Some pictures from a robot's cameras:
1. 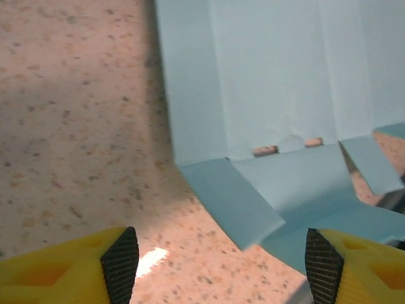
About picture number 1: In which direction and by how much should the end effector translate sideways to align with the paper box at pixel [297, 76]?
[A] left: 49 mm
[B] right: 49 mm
B
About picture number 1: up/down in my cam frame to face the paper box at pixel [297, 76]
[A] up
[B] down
A
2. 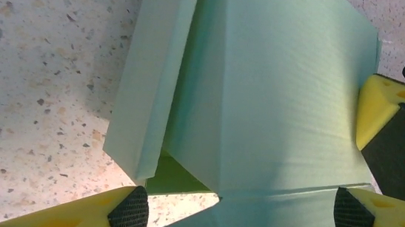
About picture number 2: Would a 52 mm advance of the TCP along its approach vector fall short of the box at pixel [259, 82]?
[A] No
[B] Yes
A
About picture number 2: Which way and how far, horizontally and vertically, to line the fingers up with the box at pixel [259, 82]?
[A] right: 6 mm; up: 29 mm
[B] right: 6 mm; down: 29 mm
A
